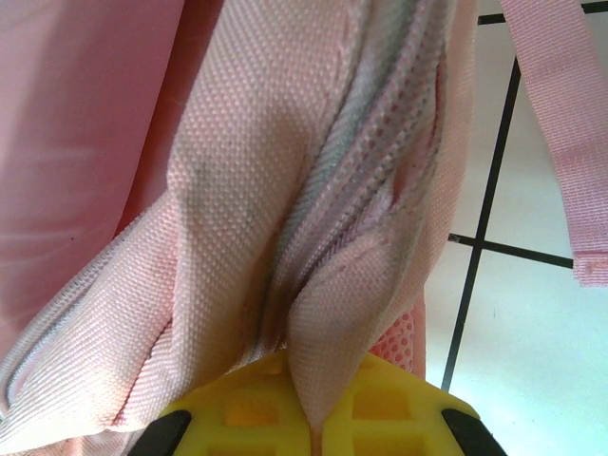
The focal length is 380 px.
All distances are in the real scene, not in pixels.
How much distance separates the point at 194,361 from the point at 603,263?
15.7 cm

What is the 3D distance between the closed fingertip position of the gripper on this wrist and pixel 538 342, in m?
0.12

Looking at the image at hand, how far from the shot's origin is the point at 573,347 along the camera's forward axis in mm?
154

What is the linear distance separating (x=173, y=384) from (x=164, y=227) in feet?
0.10

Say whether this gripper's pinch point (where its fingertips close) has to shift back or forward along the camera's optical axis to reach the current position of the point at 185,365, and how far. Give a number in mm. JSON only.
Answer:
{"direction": "back", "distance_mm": 25}

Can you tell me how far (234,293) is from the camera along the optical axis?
6.6 cm

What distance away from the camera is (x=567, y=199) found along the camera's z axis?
0.489 feet

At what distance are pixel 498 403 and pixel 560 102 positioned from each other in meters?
0.13

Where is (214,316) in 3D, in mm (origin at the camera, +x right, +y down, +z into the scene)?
(-16, 15, 66)

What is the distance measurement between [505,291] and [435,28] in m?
0.14

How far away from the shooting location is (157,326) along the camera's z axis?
0.07 m

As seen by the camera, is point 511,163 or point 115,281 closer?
point 115,281

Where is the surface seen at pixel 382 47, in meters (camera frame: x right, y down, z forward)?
(0.012, -0.028, 0.057)

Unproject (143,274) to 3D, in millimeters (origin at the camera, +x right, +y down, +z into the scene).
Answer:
(-29, 8, 67)

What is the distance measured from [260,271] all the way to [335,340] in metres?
0.02

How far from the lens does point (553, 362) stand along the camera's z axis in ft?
0.52

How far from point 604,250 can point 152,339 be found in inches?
6.41

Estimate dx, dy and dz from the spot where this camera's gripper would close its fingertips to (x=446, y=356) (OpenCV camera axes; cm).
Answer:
(6.9, 2.8, 9.2)

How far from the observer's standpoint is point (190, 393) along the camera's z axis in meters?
0.07

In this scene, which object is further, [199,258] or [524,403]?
[524,403]

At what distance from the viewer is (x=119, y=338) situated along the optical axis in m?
0.07

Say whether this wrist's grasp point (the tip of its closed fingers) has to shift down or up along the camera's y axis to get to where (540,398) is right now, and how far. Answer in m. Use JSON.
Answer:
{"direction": "down", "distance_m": 0.038}

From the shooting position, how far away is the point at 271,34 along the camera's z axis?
0.05 m

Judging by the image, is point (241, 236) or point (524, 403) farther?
point (524, 403)

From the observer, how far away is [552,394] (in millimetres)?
159
